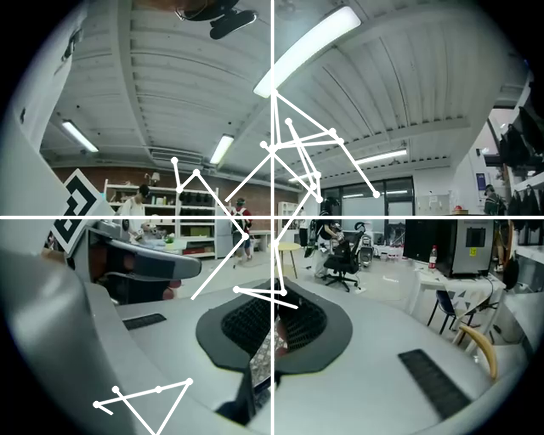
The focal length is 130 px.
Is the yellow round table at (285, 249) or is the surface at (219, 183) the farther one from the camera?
The farther one is the surface at (219, 183).
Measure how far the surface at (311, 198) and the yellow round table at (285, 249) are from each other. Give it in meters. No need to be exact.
I'd say 3.9 metres.
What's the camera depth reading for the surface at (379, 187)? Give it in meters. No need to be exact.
Roughly 3.5 metres.
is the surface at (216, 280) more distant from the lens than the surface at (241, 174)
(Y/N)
N.
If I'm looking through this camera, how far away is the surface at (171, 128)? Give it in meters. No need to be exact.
It's roughly 1.8 metres from the lens.
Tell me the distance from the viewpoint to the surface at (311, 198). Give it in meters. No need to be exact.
It's about 5.5 metres away.
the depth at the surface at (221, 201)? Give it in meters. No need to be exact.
I'd estimate 4.0 metres.
